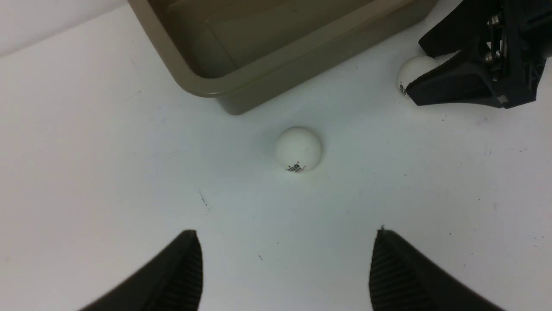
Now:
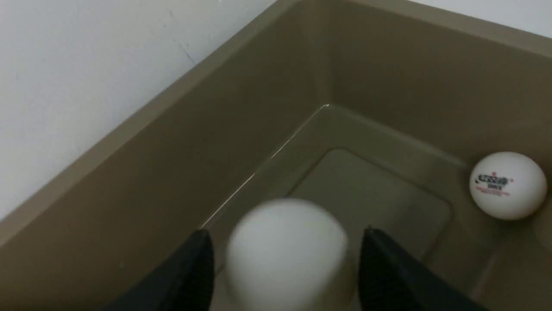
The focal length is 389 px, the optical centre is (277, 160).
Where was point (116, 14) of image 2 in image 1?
out of view
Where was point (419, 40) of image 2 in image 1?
out of view
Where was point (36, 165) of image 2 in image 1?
out of view
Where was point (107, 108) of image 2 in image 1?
out of view
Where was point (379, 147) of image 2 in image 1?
out of view
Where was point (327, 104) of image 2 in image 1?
out of view
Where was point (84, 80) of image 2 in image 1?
out of view
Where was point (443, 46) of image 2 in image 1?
out of view
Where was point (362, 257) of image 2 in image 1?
on the gripper
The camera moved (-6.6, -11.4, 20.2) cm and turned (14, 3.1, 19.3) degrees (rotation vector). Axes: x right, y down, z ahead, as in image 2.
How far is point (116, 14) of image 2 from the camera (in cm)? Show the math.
Same point in image 1: out of view, so can't triangulate
Estimated depth: about 21.3 cm
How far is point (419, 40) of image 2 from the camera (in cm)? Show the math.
Same point in image 1: out of view, so can't triangulate
Estimated depth: about 25.2 cm
